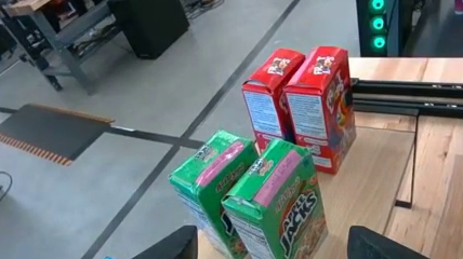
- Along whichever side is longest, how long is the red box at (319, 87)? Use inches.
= 5.3
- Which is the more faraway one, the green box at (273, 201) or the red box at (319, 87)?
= red box
